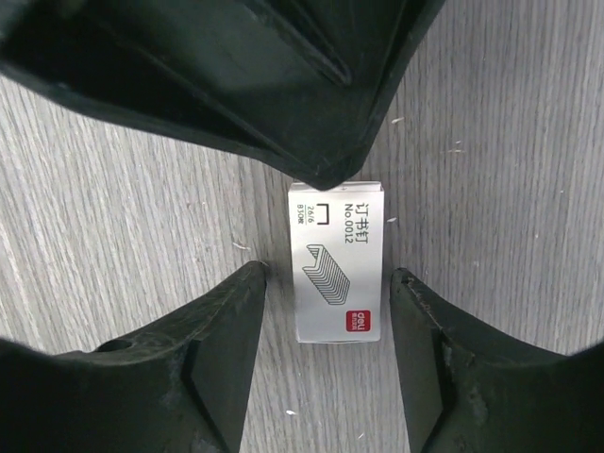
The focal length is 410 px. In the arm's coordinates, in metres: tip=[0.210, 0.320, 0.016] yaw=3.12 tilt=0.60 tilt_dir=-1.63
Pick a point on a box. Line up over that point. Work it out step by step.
Box: pixel (338, 214)
Going straight down, the gripper lands at: (325, 274)
Gap right in the picture ≈ 0.004 m
Gap up in the picture ≈ 0.026 m
Picture right, in the arm's axes = (cos(yaw), sin(yaw)) = (cos(3.12), sin(3.12)) = (-1.000, 0.022)
Picture up, in the arm's axes = (-sin(yaw), cos(yaw)) = (-0.022, -1.000)
Move = gap right × picture right + gap up × picture up = 0.004 × (-1.000, 0.022) + 0.026 × (-0.022, -1.000) = (-0.005, -0.026) m
Goal = tip + move = (0.210, 0.320) + (-0.005, -0.026) = (0.205, 0.294) m
Length of the move = √((-0.005)² + (-0.026)²) = 0.026 m
Lined up before moving (within 0.02 m)? 0.026 ≥ 0.02, so no
